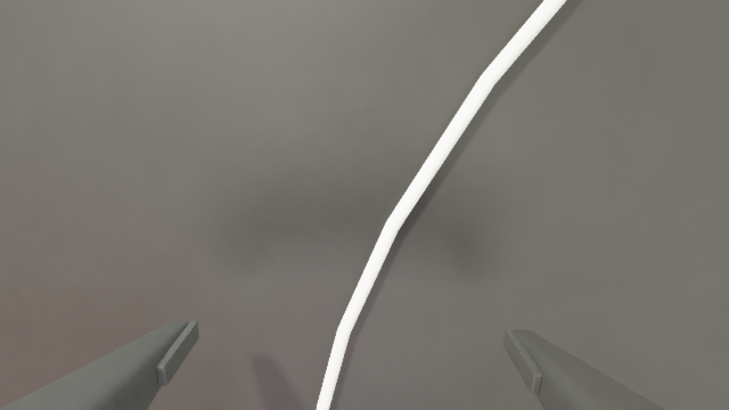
[request] Point (720, 283) left of the gripper?
[reply] No.
[request] From the wrist camera view, how far is point (480, 74) from the fingertips? Round it. Tell me briefly.
[reply] 10 cm.
[request] With depth held fixed, what translation aligns the gripper with point (415, 50)? Round it. Answer in a sentence.
[reply] Shift it 2 cm right and 9 cm up.
[request] i need the depth for point (720, 283)
Round it. Tell me briefly.
[reply] 15 cm from the camera.
